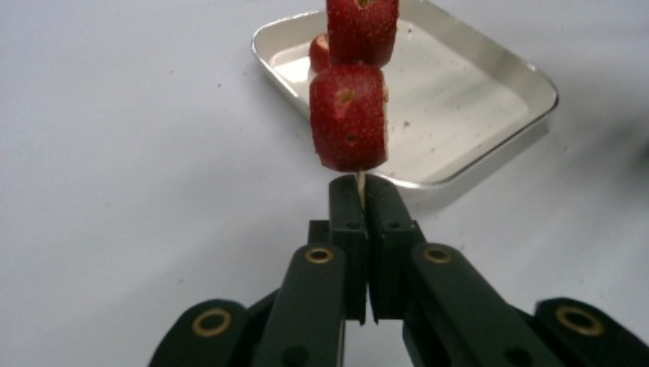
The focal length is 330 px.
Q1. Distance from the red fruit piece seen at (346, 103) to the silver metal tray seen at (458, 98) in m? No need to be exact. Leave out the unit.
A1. 0.15

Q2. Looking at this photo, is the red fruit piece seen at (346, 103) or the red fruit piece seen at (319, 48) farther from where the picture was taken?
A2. red fruit piece seen at (319, 48)

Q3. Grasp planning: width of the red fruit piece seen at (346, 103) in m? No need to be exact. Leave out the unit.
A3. 0.02

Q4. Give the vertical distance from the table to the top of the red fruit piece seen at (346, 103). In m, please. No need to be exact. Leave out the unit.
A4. 0.07

